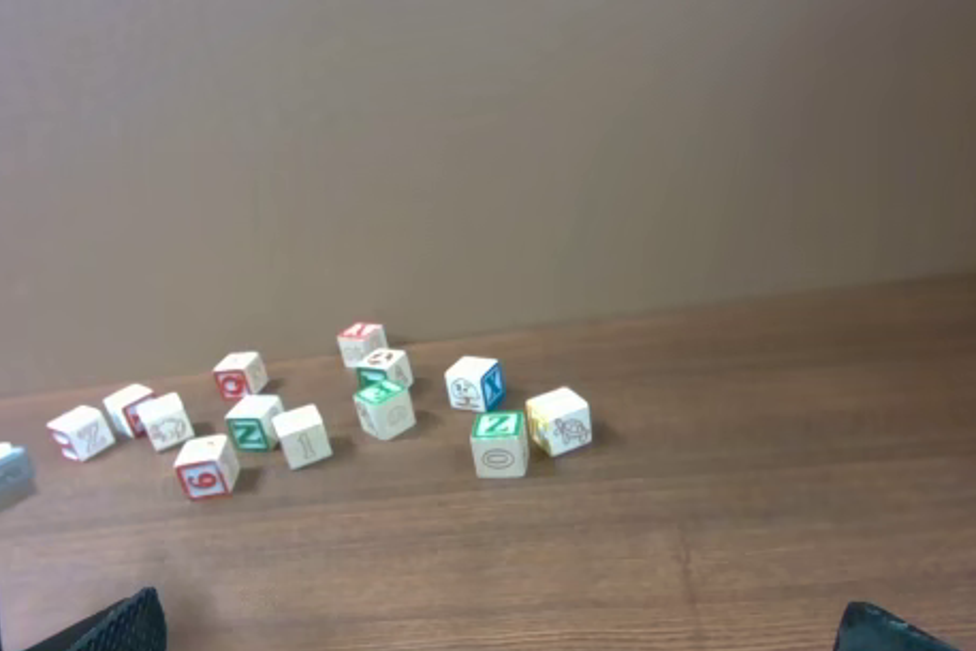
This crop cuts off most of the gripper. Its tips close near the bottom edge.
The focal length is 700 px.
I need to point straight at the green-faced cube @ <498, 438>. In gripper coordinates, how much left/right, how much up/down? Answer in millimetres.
left 2 / down 135
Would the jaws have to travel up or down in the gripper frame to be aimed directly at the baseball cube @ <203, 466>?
down
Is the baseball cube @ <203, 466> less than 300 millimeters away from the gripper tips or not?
no
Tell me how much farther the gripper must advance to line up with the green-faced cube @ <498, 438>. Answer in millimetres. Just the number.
299
